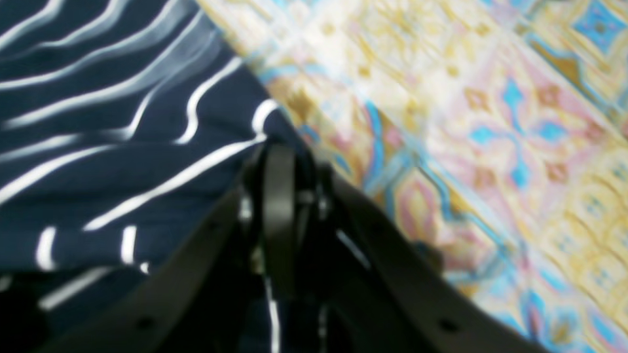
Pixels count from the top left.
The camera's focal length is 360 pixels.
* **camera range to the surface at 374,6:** 0.22 metres
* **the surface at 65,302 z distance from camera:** 0.15 metres
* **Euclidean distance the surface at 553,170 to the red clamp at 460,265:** No red clamp in this image
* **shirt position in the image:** 38,127
